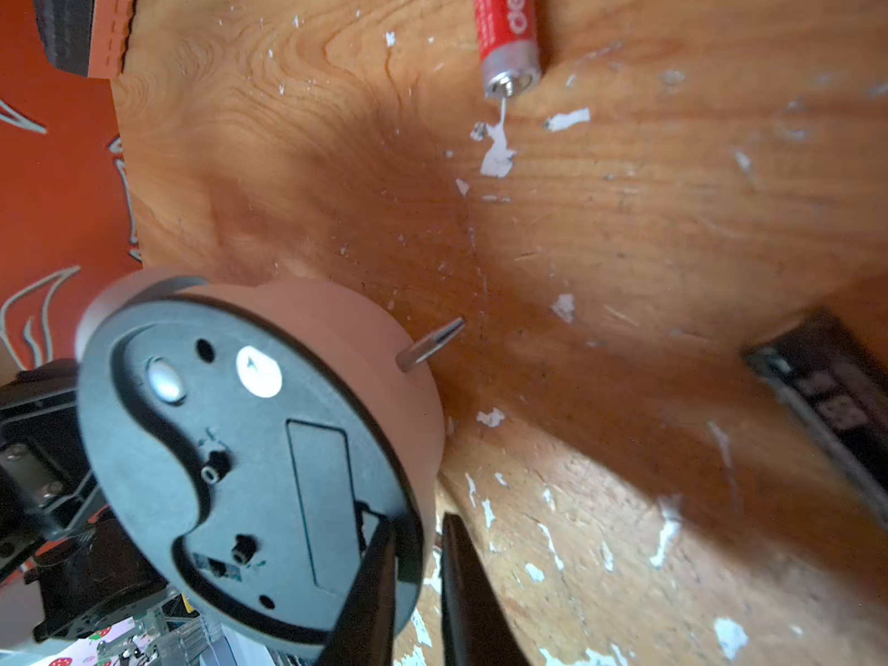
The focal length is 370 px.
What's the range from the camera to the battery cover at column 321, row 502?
around 0.101 meters
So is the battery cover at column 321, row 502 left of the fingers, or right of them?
left
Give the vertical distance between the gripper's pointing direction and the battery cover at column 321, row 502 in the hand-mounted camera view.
0.003 meters up
